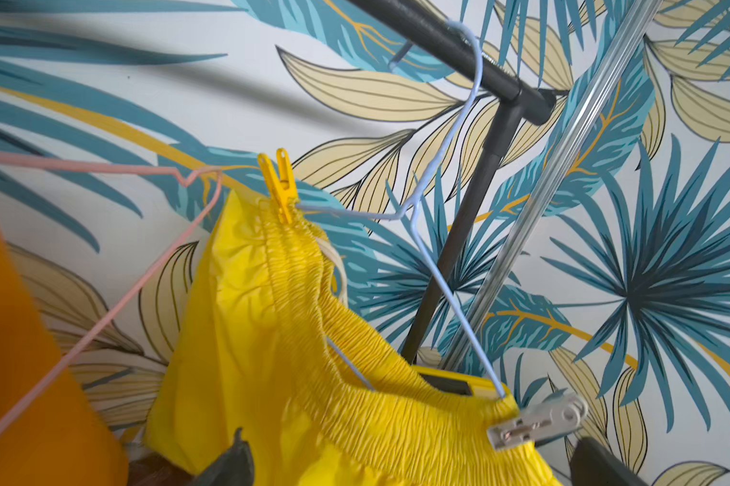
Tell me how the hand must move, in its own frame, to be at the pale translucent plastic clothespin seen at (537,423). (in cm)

Right by 6.8cm; down by 6.3cm; forward by 6.0cm

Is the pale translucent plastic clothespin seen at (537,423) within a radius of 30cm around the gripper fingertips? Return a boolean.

True

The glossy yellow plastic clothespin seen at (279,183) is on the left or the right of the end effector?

Left

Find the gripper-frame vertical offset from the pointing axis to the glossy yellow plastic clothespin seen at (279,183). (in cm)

Up by 2.8cm

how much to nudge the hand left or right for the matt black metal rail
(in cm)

Right by 2.0cm

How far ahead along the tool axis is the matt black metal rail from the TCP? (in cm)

13.3cm

